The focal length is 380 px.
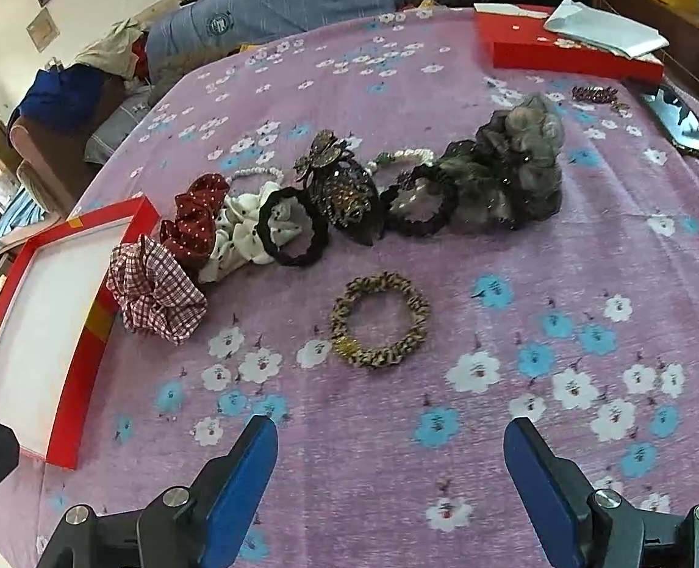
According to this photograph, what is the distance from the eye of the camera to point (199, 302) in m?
0.24

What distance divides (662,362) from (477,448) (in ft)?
0.40

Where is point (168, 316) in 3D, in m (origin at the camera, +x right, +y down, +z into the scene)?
(-0.123, 0.019, 0.231)

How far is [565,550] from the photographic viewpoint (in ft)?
0.18

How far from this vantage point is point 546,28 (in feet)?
1.17

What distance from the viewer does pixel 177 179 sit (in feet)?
1.28

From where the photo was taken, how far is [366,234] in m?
0.25

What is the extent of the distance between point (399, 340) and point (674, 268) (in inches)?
7.75

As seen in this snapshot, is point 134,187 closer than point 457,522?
No

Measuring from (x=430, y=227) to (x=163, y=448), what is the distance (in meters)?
0.23

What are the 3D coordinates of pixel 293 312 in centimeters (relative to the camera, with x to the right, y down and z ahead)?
(-3.6, 1.8, 23.7)

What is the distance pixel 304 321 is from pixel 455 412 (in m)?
0.11

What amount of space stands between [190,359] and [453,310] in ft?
0.57

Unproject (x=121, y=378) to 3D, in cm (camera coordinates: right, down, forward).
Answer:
(-17.9, 6.7, 24.5)

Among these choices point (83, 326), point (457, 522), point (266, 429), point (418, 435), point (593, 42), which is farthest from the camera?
point (593, 42)

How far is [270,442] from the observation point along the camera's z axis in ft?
0.35

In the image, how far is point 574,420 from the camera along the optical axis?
6.11 inches

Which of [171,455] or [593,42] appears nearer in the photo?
[171,455]

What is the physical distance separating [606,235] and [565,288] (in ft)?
0.20

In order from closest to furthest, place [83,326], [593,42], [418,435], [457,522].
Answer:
1. [457,522]
2. [418,435]
3. [83,326]
4. [593,42]

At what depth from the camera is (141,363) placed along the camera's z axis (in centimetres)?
24.8

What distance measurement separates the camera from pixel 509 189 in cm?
21.0
